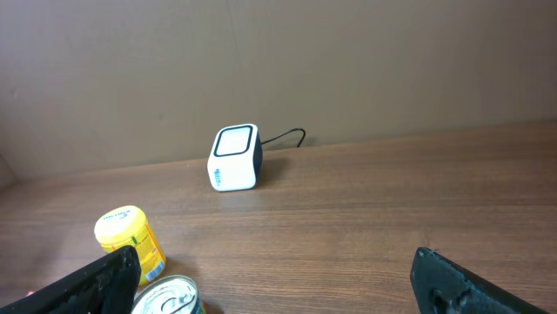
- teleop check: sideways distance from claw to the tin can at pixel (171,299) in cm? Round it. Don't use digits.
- left eleven centimetres
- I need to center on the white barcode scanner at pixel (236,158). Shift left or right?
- left
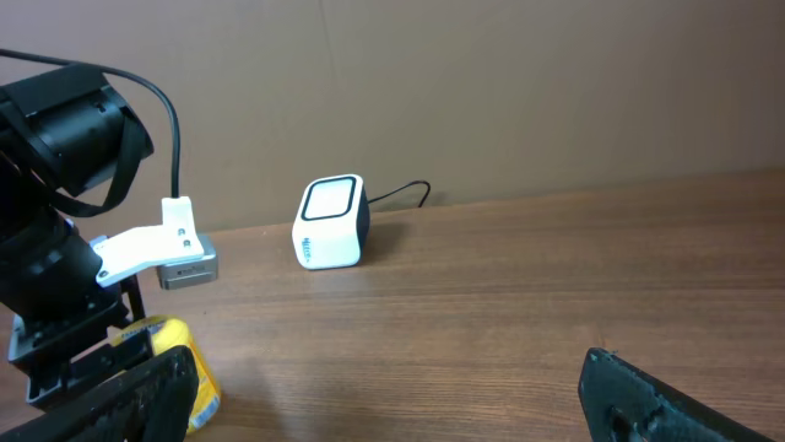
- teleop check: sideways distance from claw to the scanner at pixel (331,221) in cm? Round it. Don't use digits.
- left eight centimetres
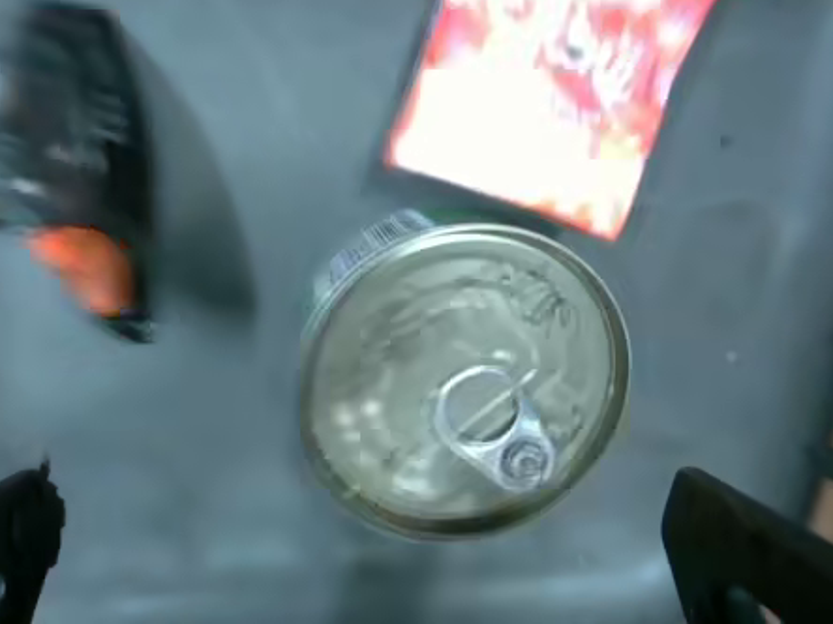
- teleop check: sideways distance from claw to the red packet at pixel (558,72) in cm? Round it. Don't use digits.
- right four centimetres
